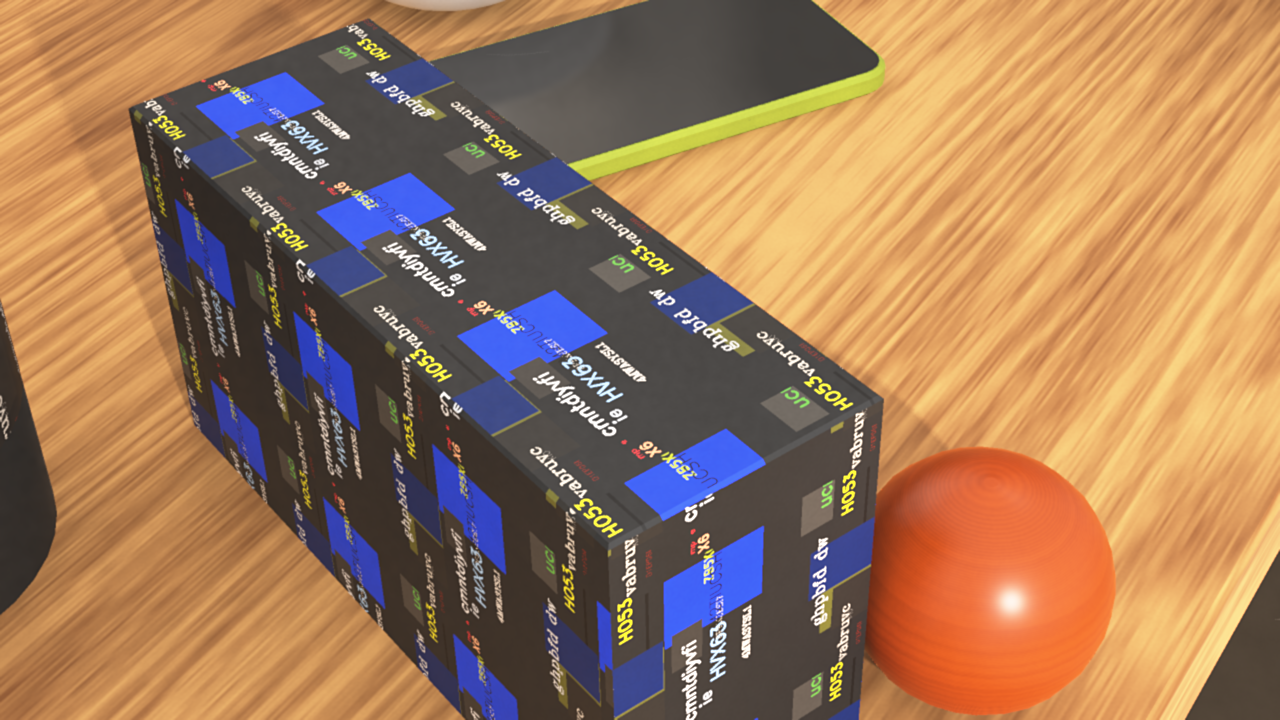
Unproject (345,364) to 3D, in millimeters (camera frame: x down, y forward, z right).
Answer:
(1, 408, -60)

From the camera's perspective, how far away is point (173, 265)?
0.474 m

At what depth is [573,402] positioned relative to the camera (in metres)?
0.371

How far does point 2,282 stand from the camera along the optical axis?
0.564 m

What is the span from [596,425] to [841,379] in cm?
4.7

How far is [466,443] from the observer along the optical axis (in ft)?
1.225

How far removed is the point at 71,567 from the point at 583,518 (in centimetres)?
18.1

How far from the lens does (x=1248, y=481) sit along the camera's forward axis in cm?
49.2

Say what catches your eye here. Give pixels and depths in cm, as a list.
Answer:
- box (508, 400): 37.2 cm
- phone (666, 77): 62.7 cm

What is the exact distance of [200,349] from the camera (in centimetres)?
48.4

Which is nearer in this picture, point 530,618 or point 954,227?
point 530,618

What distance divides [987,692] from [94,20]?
41.2 cm

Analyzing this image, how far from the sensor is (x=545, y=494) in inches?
13.93

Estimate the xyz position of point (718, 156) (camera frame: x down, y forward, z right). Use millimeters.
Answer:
(-61, 607, 24)

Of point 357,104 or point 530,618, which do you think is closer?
point 530,618

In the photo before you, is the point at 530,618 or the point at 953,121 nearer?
the point at 530,618

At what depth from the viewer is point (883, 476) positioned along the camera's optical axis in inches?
19.52
